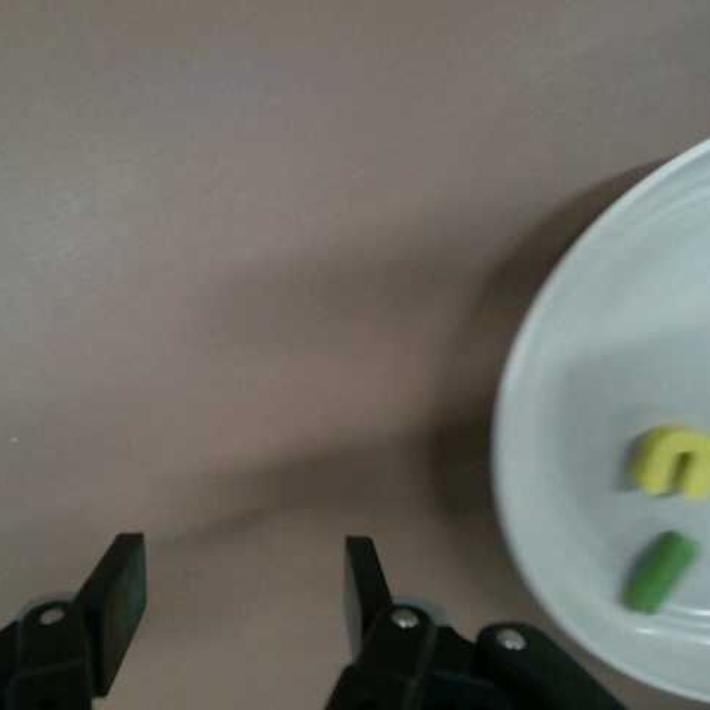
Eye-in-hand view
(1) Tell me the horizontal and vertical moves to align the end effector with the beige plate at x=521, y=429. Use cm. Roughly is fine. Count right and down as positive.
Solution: (9, -3)
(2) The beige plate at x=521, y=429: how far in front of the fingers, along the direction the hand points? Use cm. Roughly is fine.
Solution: 3
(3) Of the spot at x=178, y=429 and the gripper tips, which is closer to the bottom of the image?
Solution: the gripper tips
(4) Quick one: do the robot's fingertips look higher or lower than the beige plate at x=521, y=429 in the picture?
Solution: lower
